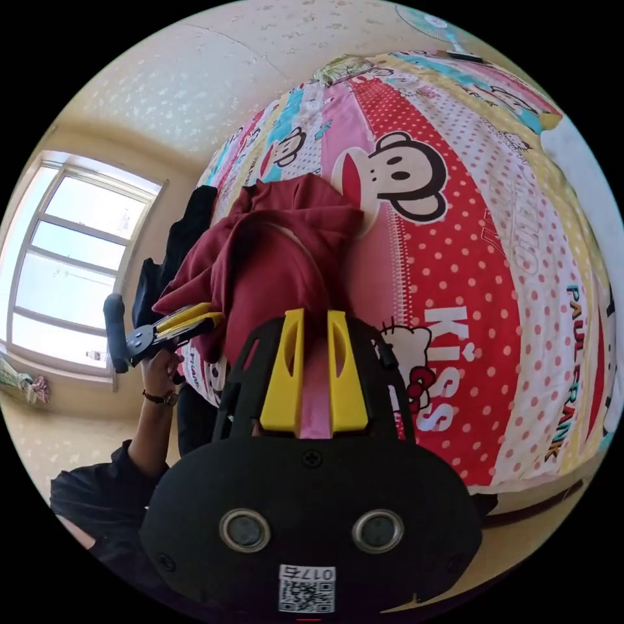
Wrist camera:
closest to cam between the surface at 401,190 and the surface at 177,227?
The closer one is the surface at 401,190.
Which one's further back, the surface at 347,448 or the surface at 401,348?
The surface at 401,348 is the farther one.
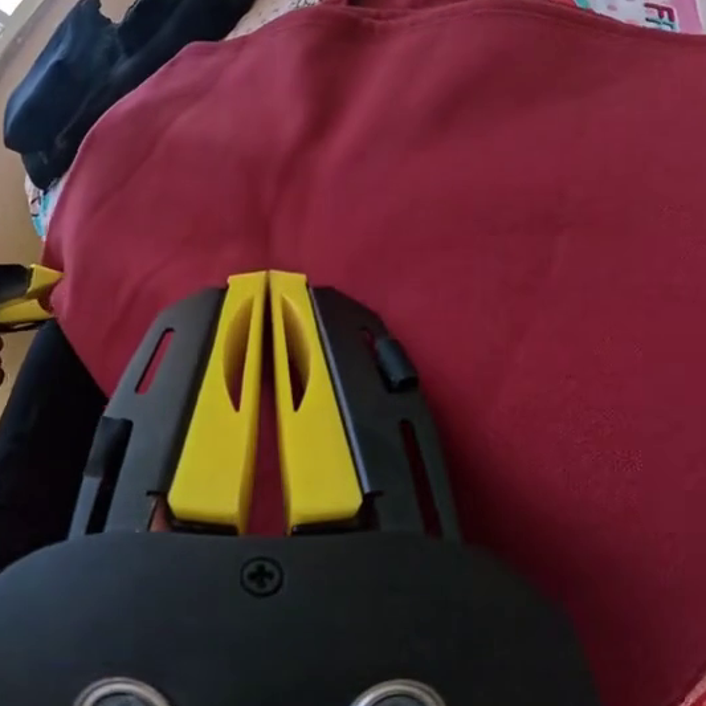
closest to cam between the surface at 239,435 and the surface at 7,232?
The closer one is the surface at 239,435.
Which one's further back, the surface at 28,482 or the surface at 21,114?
The surface at 21,114 is the farther one.
